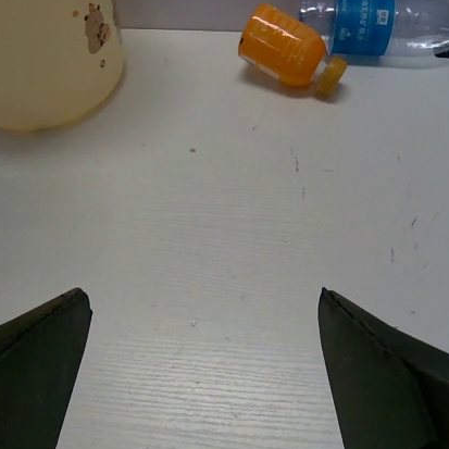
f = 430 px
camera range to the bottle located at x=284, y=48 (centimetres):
45.6
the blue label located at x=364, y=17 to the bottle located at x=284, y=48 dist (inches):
4.2
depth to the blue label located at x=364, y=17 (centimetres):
47.7
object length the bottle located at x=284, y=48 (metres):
0.116
